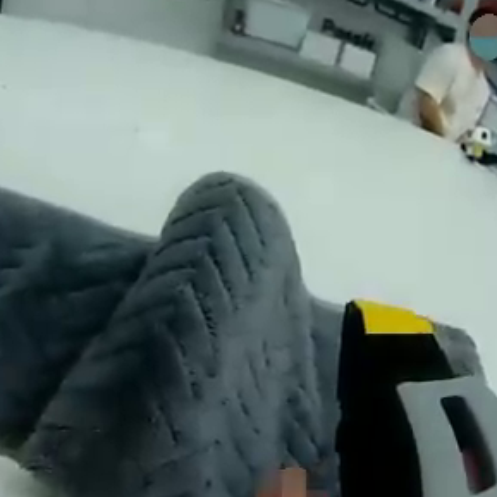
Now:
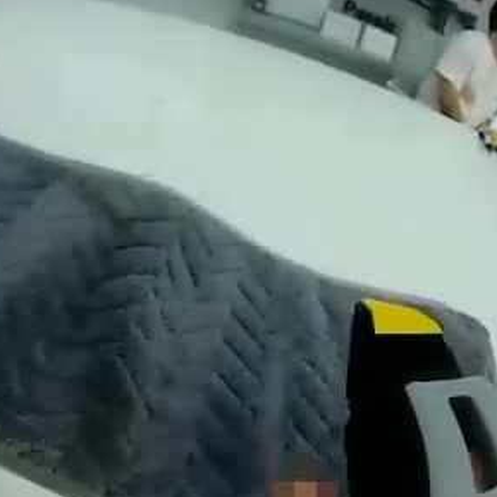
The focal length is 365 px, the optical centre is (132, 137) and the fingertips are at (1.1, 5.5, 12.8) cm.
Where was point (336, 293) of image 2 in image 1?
[324, 318]
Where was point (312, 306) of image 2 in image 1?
[304, 330]
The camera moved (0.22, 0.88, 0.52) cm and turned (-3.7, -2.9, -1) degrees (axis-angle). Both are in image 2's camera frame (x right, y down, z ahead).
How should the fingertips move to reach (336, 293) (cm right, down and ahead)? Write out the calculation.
Match in image 1: (324, 318)
Lens distortion: too large to triangulate
Depth ≈ 18.6 cm
Right of the camera ≈ 12.7 cm
Down from the camera ≈ 9.7 cm
From the fingertips = (right, down, depth) - fingertips = (12.7, 9.7, 18.6) - (1.1, 5.5, 12.8) = (11.6, 4.2, 5.8) cm
Would closing now pinch that exact spot? no
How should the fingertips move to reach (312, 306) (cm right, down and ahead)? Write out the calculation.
Match in image 1: (304, 330)
Lens distortion: too large to triangulate
Depth ≈ 16.3 cm
Right of the camera ≈ 9.6 cm
Down from the camera ≈ 9.1 cm
From the fingertips = (right, down, depth) - fingertips = (9.6, 9.1, 16.3) - (1.1, 5.5, 12.8) = (8.5, 3.6, 3.5) cm
Would closing now pinch that exact spot? no
